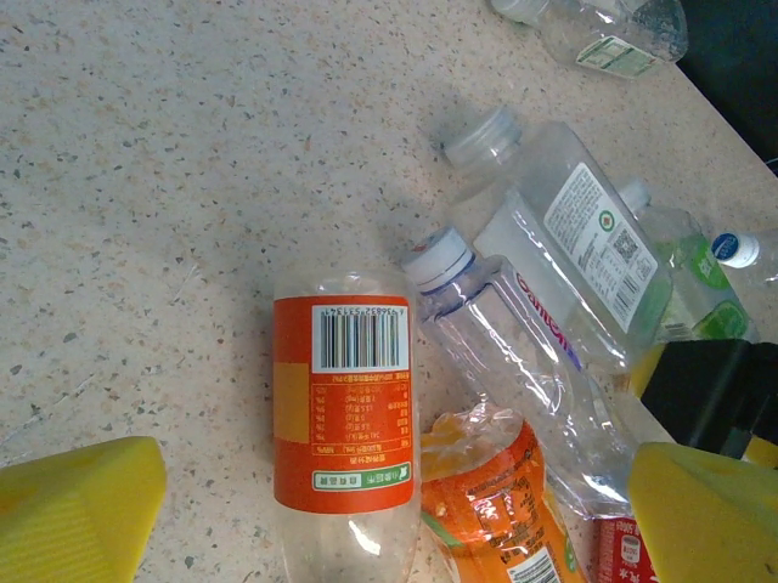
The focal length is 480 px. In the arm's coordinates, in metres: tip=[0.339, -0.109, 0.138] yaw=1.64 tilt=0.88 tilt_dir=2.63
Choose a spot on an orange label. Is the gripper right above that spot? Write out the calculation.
Orange label: pixel (343, 407)
Spot straight below the gripper: (229, 430)
Gap right in the picture ~ 0.024 m
Gap up in the picture ~ 0.010 m
Picture right, in the arm's axes = (cos(yaw), sin(yaw)) = (cos(1.64), sin(1.64)) = (-0.069, 0.998)
Picture up, in the arm's axes = (-sin(yaw), cos(yaw)) = (-0.998, -0.069)
Move = gap right * picture right + gap up * picture up = 0.024 * (-0.069, 0.998) + 0.010 * (-0.998, -0.069) = (-0.012, 0.023) m
Target = tip + move = (0.339, -0.109) + (-0.012, 0.023) = (0.327, -0.086) m
Length of the move = sqrt((-0.012)**2 + 0.023**2) = 0.026 m
Lined up (within 0.02 m)? 0.026 >= 0.02, so no
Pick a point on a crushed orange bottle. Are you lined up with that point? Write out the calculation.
Crushed orange bottle: pixel (505, 503)
Spot straight below the gripper: (229, 430)
Gap right in the picture ~ 0.094 m
Gap up in the picture ~ -0.028 m
Picture right, in the arm's axes = (cos(yaw), sin(yaw)) = (cos(1.64), sin(1.64)) = (-0.069, 0.998)
Picture up, in the arm's axes = (-sin(yaw), cos(yaw)) = (-0.998, -0.069)
Move = gap right * picture right + gap up * picture up = 0.094 * (-0.069, 0.998) + (-0.028) * (-0.998, -0.069) = (0.021, 0.096) m
Target = tip + move = (0.339, -0.109) + (0.021, 0.096) = (0.360, -0.013) m
Length of the move = sqrt(0.021**2 + 0.096**2) = 0.098 m
Lined up (within 0.02 m)? 0.098 >= 0.02, so no
